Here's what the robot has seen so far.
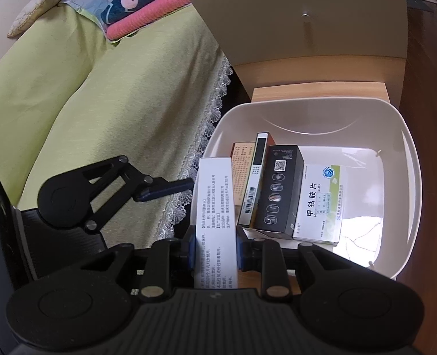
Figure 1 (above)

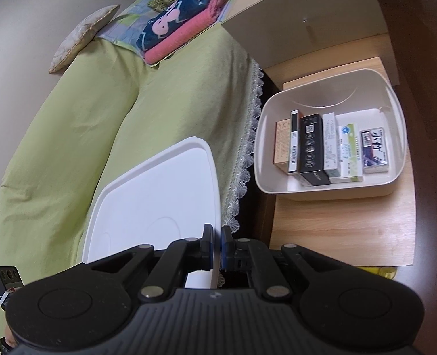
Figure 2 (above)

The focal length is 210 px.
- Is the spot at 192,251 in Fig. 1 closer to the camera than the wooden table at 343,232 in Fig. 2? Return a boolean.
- True
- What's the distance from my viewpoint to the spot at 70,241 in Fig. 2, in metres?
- Around 0.750 m.
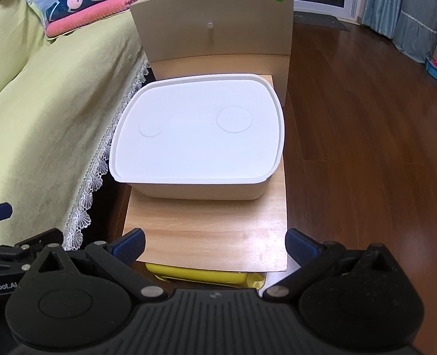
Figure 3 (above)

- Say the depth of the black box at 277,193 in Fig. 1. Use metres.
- Around 0.274 m.
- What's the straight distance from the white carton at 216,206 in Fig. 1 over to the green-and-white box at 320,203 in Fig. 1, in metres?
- Around 0.215 m.
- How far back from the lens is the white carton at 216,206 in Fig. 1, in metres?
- Around 0.134 m.
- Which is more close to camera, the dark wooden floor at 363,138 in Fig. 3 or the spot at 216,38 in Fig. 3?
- The spot at 216,38 in Fig. 3.
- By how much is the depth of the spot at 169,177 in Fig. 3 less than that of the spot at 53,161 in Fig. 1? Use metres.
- 0.076 m.
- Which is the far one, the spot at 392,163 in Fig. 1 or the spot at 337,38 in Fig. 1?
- The spot at 337,38 in Fig. 1.
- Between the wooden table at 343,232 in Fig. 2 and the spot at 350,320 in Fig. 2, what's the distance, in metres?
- Around 0.393 m.
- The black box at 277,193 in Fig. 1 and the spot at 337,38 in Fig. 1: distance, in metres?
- Around 0.305 m.
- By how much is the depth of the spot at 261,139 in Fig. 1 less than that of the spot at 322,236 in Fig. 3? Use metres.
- 0.233 m.
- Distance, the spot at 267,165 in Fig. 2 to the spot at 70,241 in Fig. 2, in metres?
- Around 0.868 m.
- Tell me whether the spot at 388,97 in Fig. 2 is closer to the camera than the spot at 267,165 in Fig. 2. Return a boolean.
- True
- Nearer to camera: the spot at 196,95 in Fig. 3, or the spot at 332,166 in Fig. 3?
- The spot at 196,95 in Fig. 3.
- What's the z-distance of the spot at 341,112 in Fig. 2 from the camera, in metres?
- Around 0.431 m.
